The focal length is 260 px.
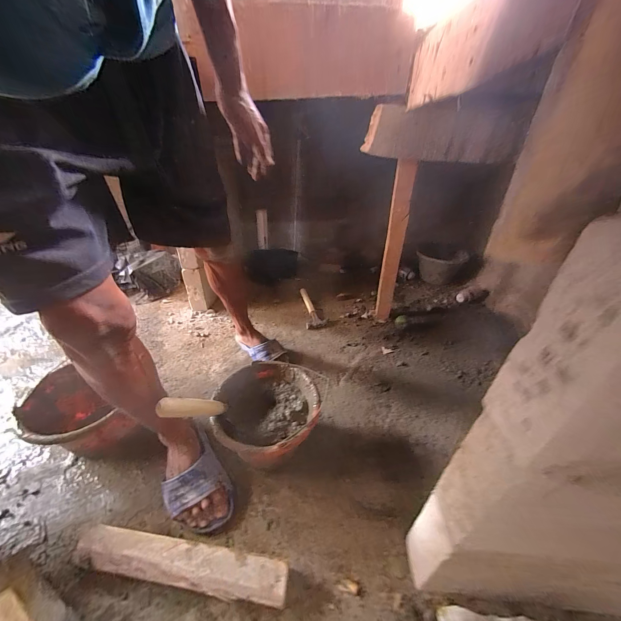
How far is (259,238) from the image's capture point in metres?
1.494

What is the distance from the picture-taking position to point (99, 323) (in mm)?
320

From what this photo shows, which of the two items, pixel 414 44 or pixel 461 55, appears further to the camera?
pixel 414 44

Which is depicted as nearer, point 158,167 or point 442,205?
point 158,167

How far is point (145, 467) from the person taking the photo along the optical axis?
0.628 metres

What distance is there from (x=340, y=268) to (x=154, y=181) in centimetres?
120.9

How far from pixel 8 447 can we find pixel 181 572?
602 millimetres

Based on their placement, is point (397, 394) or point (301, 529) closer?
point (301, 529)

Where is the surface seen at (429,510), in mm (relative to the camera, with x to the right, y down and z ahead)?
(189, 317, 418)

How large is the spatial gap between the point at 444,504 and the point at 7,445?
1.016 m

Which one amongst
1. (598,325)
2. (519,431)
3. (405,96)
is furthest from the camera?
(405,96)

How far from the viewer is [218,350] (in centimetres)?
97.1

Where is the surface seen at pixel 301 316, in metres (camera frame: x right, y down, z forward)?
(-0.038, 0.029, 1.189)

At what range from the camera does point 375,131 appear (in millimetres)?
790

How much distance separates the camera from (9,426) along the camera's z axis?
718mm

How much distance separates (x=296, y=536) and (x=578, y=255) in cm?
63.8

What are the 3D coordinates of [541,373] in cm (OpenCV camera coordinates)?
(19.1, 5.2, 21.8)

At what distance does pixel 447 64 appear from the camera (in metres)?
0.456

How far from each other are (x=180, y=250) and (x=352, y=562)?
1.059 metres

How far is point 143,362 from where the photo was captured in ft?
1.472

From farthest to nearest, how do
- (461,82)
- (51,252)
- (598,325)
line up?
(461,82) > (51,252) > (598,325)

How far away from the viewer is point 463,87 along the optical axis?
39.0 centimetres

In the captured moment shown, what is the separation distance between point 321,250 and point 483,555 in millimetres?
1452
